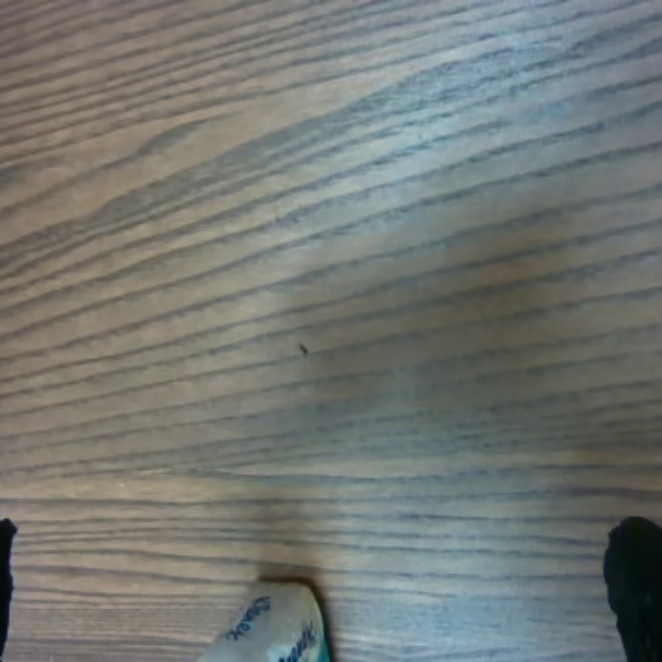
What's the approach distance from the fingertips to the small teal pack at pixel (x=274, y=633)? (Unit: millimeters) 62 mm
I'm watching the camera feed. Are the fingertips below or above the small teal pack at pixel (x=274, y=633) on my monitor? above
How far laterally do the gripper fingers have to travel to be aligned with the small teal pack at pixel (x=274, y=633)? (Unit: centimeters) left: 1.6 cm
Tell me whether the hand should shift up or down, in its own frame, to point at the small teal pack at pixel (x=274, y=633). down
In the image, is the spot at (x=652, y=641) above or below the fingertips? below
